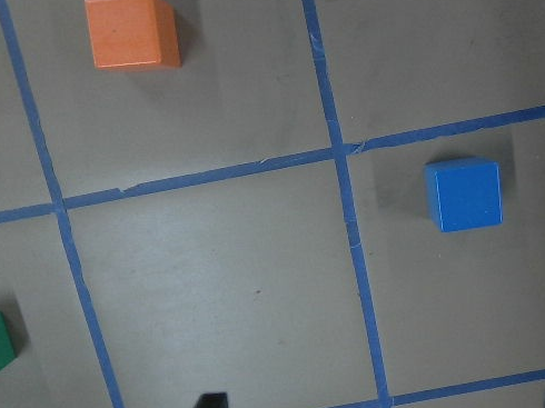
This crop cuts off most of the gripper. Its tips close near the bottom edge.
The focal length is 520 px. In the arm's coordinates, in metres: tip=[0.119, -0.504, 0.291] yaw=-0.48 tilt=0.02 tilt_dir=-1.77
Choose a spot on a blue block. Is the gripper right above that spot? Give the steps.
Blue block: pixel (462, 186)
Going straight down, the gripper lands at: (357, 236)
Error right in the picture ≈ 0.079 m
Error up in the picture ≈ 0.046 m
Picture right, in the arm's axes = (cos(yaw), sin(yaw)) = (cos(-0.48), sin(-0.48)) = (0.887, -0.462)
Picture up, in the arm's axes = (-sin(yaw), cos(yaw)) = (0.462, 0.887)
Move = error right × picture right + error up × picture up = 0.079 × (0.887, -0.462) + 0.046 × (0.462, 0.887) = (0.091, 0.004) m
New position = tip + move = (0.119, -0.504) + (0.091, 0.004) = (0.210, -0.500) m
Distance to move = √(0.091² + 0.004²) = 0.091 m
Lined up (within 0.02 m)? 0.091 ≥ 0.02, so no
